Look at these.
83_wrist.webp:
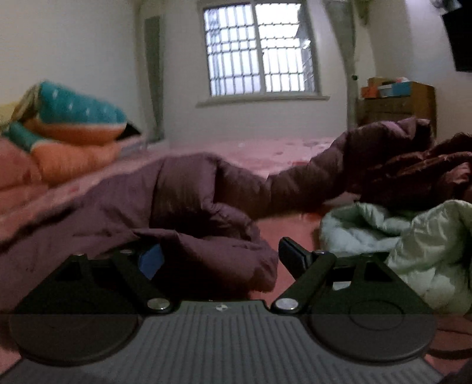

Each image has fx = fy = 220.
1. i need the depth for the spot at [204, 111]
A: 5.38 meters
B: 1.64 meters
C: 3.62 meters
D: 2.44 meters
D
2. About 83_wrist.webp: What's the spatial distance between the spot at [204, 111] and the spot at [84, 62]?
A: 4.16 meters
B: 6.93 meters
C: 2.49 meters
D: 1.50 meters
D
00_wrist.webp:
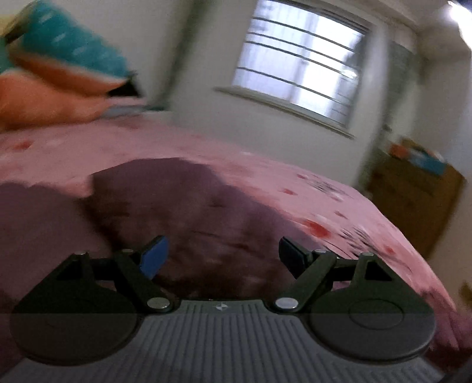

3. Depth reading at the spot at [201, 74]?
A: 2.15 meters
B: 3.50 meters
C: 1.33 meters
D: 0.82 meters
A
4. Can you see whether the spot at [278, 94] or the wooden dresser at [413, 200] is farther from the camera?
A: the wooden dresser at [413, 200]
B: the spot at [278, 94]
B
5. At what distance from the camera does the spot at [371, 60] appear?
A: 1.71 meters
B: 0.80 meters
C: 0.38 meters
A
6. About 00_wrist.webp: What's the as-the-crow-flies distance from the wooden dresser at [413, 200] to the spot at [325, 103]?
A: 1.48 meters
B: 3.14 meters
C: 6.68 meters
A
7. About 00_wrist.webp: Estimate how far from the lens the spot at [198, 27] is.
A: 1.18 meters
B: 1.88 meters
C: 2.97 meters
B
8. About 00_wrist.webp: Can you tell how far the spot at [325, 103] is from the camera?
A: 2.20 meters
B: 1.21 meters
A
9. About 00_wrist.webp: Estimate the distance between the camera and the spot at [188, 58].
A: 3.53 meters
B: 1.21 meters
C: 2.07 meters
C
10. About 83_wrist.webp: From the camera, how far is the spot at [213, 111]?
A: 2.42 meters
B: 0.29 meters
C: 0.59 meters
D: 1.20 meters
A
